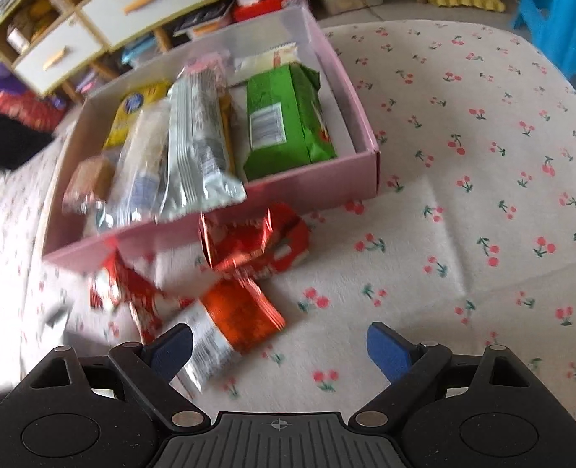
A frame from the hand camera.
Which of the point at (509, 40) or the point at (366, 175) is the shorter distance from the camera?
the point at (366, 175)
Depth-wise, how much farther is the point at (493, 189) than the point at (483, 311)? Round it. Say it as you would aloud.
one inch
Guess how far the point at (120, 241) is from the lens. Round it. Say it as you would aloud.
seven inches
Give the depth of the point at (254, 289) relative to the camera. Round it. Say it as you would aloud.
seven inches
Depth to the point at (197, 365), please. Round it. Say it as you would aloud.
seven inches
